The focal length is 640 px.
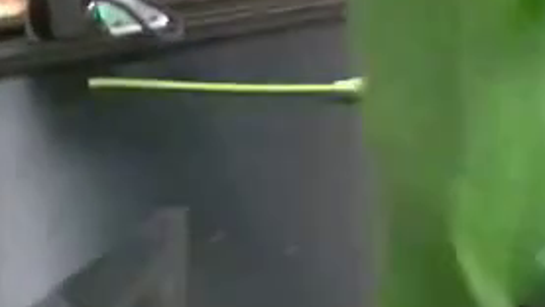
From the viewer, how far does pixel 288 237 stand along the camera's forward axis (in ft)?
1.276

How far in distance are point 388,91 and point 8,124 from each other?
451 mm

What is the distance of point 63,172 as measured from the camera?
1.402 feet

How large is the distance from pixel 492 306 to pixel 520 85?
0.085 ft

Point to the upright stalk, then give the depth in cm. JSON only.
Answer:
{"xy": [423, 302], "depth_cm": 7.3}

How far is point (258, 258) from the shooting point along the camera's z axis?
14.74 inches

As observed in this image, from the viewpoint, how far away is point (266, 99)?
20.10 inches

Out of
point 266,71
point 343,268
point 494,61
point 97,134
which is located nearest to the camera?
point 494,61

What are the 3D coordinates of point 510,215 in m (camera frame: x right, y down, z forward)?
(0.025, 0.006, 0.068)

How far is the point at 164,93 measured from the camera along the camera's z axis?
0.509 m

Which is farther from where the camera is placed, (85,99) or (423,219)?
(85,99)

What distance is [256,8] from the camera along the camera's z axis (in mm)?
624

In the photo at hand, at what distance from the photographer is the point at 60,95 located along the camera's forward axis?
499 mm

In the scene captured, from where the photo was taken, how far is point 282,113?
1.627ft

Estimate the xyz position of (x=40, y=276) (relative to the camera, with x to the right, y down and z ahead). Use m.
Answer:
(-0.130, 0.069, 0.355)

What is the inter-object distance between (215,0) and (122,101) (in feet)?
0.615

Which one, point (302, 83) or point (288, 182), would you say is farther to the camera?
point (302, 83)

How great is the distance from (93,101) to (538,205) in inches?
18.21
